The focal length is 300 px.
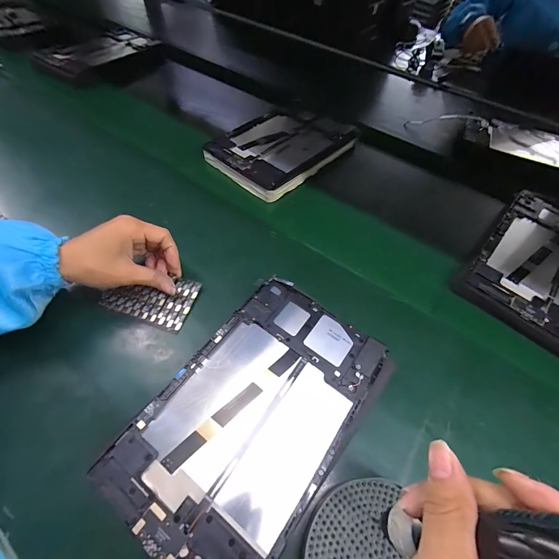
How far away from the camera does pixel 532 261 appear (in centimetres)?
39.4

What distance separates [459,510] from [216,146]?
0.51 m

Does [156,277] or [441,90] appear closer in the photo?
[156,277]

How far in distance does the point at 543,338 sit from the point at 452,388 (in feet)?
0.44

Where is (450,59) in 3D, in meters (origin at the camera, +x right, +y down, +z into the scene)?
(0.500, -0.647, 0.883)

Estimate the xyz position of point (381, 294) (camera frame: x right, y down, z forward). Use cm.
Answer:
(12.7, 1.9, 37.3)

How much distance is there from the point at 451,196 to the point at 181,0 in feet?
3.73

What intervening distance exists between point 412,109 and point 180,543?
38.48 inches

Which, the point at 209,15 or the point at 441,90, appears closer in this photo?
the point at 441,90

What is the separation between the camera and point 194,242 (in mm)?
412

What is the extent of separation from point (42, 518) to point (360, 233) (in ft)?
1.44

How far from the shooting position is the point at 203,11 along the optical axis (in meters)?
1.03

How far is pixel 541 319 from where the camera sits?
0.34m

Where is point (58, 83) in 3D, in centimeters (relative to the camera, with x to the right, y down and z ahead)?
(-44.9, -39.9, 61.2)

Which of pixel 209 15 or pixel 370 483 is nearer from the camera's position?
pixel 370 483

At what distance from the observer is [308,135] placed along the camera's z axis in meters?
0.53

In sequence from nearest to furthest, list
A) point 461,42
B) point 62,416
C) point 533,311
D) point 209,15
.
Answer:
point 62,416 → point 533,311 → point 461,42 → point 209,15

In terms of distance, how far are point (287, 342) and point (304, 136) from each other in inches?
15.17

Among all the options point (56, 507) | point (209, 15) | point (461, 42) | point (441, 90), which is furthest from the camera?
point (209, 15)

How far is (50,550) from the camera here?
0.23 m

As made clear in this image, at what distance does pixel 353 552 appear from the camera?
0.23 metres

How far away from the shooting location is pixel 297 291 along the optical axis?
33.3cm

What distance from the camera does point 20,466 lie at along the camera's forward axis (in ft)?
0.83
